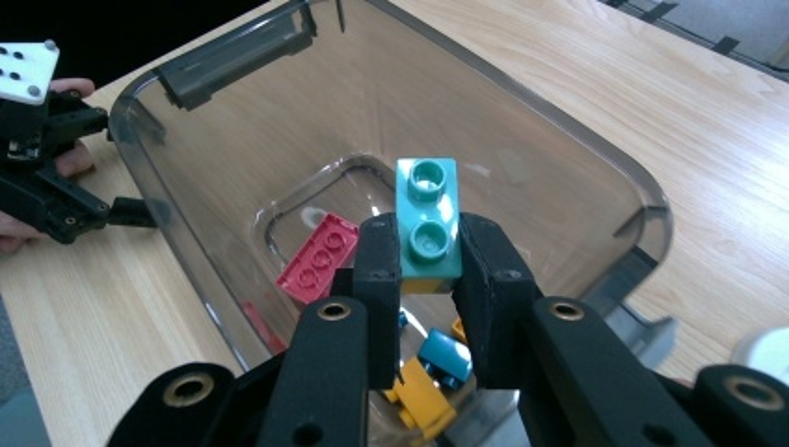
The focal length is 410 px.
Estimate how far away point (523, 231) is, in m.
0.25
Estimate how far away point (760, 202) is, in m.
0.29
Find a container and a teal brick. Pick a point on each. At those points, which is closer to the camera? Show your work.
Container: at (265, 129), depth ≈ 28.8 cm
Teal brick: at (436, 207), depth ≈ 10.2 cm
Compare the depths: 10.2 < 28.8
Closer to the camera: teal brick
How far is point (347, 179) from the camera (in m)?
0.33
